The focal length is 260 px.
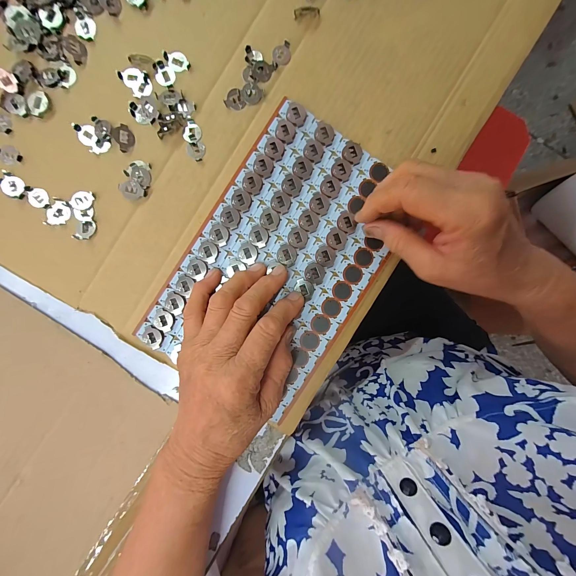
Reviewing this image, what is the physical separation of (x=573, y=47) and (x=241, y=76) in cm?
158.4

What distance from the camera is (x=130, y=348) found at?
23.9 cm

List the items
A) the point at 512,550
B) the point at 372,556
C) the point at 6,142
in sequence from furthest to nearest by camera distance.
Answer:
the point at 6,142 > the point at 372,556 > the point at 512,550

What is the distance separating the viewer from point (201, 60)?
0.233 metres

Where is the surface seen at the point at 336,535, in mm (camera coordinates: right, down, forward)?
(34, 175, 185)

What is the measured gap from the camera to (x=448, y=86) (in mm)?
239

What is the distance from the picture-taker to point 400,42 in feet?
0.782

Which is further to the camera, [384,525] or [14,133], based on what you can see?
[14,133]

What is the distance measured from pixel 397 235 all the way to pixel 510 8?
0.250m

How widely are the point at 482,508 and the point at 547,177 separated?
1.395 metres

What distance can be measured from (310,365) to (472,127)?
26.4cm

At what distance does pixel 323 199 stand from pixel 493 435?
0.226 m

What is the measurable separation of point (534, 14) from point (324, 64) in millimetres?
201

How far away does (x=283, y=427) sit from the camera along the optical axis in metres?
0.245

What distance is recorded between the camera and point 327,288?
240mm

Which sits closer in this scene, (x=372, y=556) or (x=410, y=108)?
(x=372, y=556)

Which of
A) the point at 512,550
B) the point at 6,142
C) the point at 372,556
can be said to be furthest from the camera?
the point at 6,142

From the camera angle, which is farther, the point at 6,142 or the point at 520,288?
the point at 6,142

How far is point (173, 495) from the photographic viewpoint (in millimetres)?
192

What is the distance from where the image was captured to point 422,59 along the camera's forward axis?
23.8cm

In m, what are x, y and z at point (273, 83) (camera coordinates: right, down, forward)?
(-0.013, -0.182, 0.234)

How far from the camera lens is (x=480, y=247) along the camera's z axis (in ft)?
0.559

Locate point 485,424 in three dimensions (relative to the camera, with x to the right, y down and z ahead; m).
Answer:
(0.150, 0.103, 0.199)
